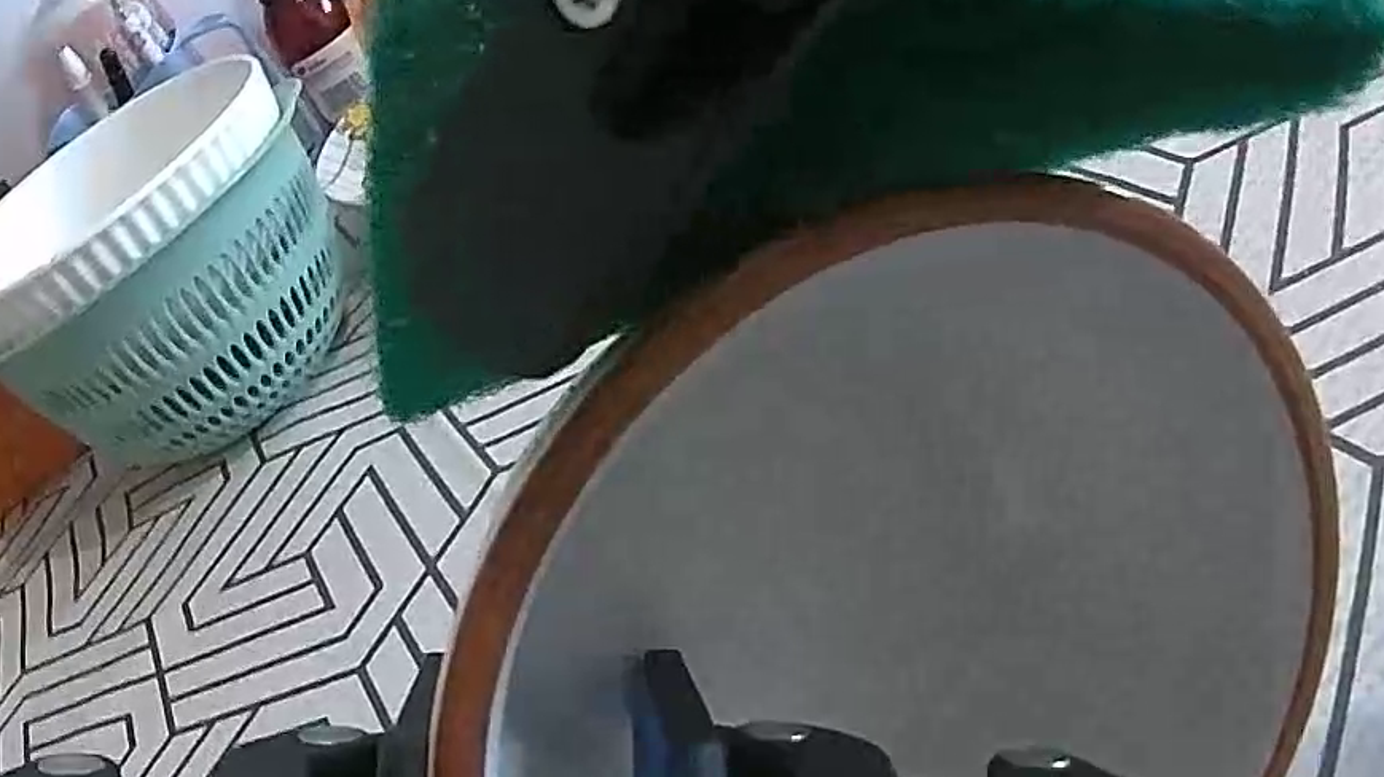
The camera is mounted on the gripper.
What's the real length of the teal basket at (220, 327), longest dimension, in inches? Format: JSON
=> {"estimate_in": 4.4}
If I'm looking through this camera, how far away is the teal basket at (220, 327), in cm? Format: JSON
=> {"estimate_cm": 36.0}
